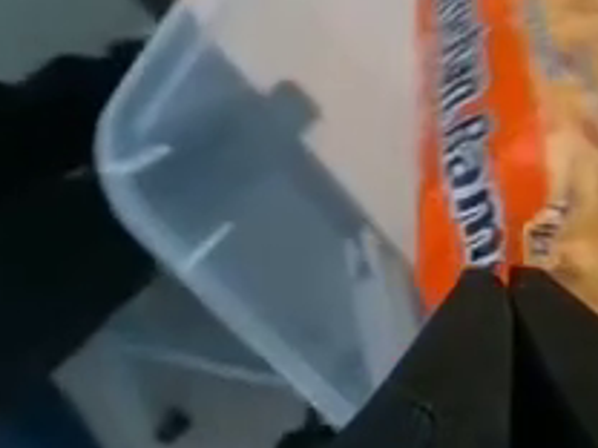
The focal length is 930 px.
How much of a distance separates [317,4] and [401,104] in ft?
0.19

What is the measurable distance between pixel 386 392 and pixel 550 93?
79 millimetres

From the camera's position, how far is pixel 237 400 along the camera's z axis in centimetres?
161.1

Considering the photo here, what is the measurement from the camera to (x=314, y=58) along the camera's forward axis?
1.390 ft

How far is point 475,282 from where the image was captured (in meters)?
0.10

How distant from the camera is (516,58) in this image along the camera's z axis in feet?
0.47

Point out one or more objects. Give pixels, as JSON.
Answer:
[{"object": "bin", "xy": [231, 113]}]

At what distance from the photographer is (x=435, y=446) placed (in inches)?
2.59

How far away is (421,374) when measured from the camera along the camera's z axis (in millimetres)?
77

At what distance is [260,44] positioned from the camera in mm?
434

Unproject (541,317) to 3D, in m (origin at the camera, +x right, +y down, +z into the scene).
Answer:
(0.023, 0.009, 0.088)

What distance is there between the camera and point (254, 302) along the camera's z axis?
12.73 inches

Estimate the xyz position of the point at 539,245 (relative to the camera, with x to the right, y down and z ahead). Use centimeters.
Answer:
(3.2, 0.3, 12.2)
